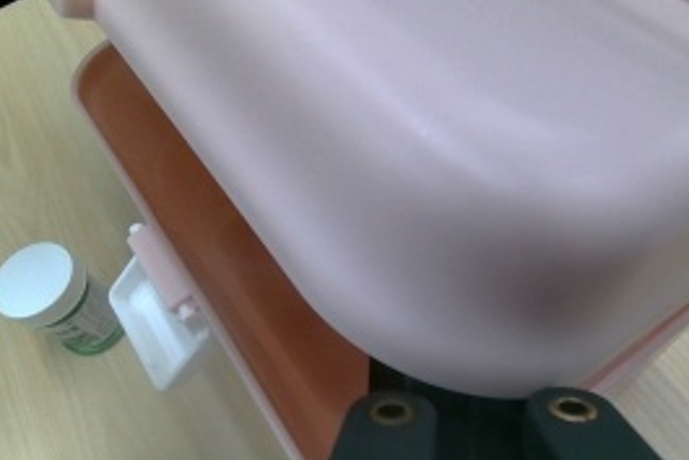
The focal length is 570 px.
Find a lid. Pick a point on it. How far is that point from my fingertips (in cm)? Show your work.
Where the fingertips would meet: at (441, 318), depth ≈ 11.2 cm
Lid: at (40, 281), depth ≈ 26.7 cm
Forward = object depth − fingertip depth = 26.7 − 11.2 = 15.5 cm
Right of the fingertips ≈ -17.8 cm
Down from the fingertips ≈ -0.8 cm
Distance = √(forward² + right² + down²) = √(15.5² + (-17.8)² + (-0.8)²) = 23.6 cm
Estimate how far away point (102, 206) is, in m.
0.351
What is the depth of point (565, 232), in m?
0.067
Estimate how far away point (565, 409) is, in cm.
7.5
